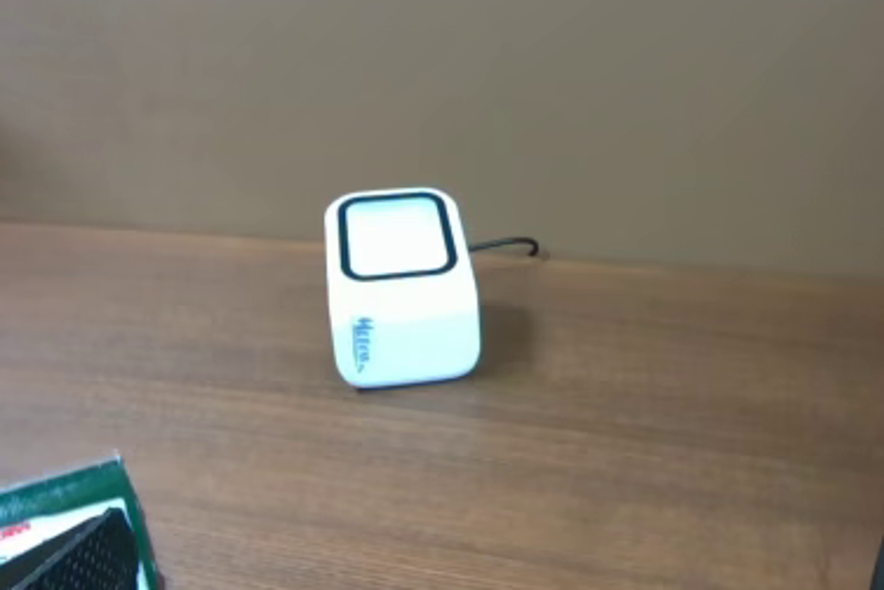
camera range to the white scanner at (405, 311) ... 45.5 centimetres
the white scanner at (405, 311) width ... 8.6 centimetres
